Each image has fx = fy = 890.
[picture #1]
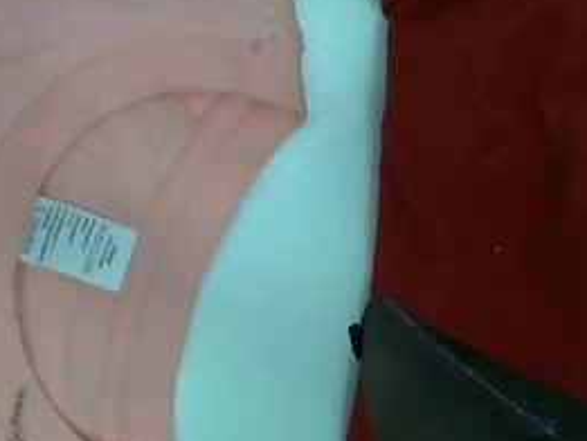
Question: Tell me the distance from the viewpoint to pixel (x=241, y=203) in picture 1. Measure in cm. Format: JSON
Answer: {"value_cm": 32.2}

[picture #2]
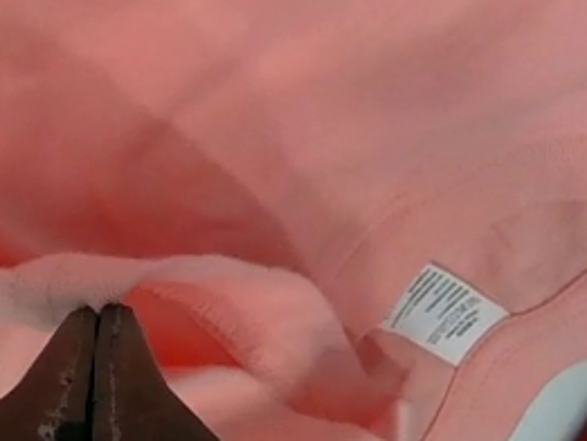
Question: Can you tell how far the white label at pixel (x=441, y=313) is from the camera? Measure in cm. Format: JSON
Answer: {"value_cm": 27.7}

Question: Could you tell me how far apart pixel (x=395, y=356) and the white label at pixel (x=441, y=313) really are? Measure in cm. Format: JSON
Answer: {"value_cm": 1.9}

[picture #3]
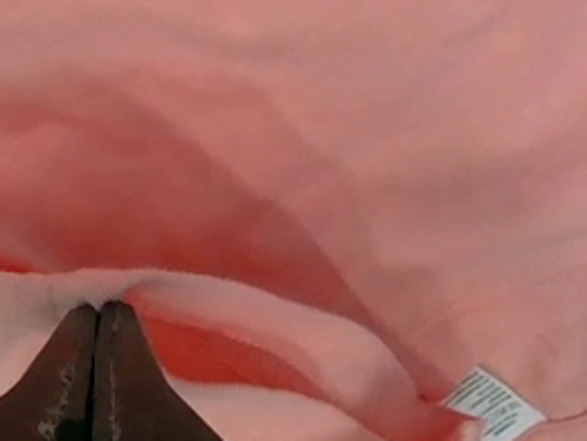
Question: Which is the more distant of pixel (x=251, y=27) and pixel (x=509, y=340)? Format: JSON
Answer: {"value": "pixel (x=509, y=340)"}

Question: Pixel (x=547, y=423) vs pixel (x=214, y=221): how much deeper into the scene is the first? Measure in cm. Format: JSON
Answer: {"value_cm": 5.6}

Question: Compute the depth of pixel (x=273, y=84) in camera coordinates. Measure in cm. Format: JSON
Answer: {"value_cm": 22.1}

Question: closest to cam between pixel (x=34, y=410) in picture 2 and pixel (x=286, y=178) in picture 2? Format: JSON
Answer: {"value": "pixel (x=34, y=410) in picture 2"}

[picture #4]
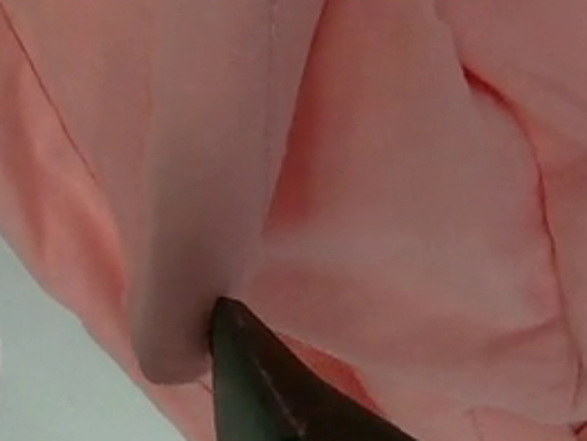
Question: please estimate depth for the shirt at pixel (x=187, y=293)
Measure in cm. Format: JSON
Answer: {"value_cm": 16.1}

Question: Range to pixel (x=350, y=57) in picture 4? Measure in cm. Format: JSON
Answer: {"value_cm": 15.9}

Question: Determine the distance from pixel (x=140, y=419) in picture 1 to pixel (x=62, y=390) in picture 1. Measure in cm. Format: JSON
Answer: {"value_cm": 3.2}

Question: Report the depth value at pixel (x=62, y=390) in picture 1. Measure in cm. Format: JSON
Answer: {"value_cm": 31.8}

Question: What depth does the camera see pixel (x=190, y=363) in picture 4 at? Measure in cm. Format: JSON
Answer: {"value_cm": 17.2}

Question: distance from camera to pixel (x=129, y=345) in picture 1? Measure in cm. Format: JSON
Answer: {"value_cm": 32.2}

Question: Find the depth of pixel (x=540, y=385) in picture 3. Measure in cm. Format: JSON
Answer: {"value_cm": 28.7}

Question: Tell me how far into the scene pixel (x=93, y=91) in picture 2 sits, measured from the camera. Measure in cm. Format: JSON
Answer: {"value_cm": 21.4}

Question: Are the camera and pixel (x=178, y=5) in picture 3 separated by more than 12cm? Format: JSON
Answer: {"value": true}

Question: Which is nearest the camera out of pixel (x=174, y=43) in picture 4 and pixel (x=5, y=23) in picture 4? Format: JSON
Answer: {"value": "pixel (x=174, y=43) in picture 4"}

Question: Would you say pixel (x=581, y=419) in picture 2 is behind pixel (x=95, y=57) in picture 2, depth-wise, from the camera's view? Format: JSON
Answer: {"value": true}

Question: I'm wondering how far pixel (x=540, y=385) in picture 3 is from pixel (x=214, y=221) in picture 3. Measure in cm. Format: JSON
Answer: {"value_cm": 11.8}

